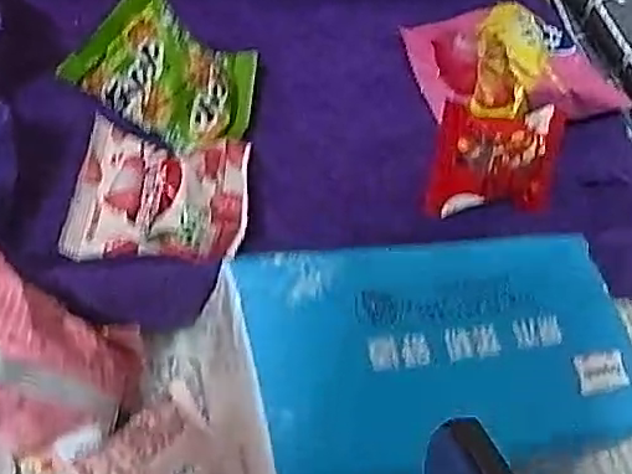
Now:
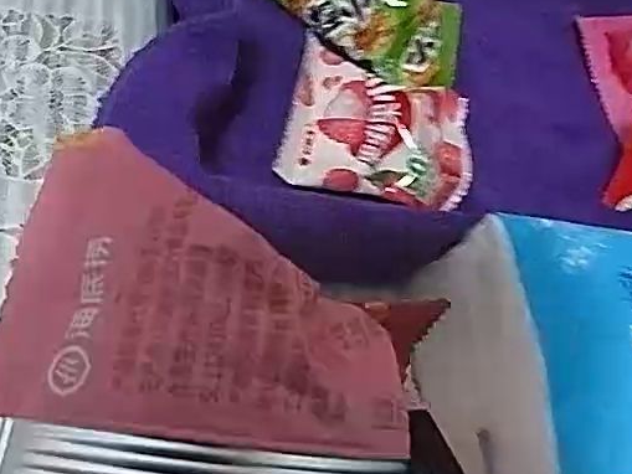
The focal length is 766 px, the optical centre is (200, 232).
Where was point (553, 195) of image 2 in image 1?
[368, 213]
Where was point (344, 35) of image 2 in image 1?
[135, 110]
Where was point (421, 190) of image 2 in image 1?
[195, 243]
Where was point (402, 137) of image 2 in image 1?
[173, 198]
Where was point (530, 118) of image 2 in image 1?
[343, 144]
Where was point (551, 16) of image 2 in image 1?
[377, 35]
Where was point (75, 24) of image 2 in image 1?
out of view
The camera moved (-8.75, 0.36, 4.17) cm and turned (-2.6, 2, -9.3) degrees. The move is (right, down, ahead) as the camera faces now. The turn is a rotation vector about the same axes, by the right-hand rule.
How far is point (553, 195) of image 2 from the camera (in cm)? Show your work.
Same point in image 1: (368, 213)
Lens distortion: too large to triangulate
Estimated depth ~ 30.3 cm
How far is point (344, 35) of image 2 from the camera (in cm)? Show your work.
Same point in image 1: (135, 110)
Lens distortion: too large to triangulate
Estimated depth ~ 29.2 cm
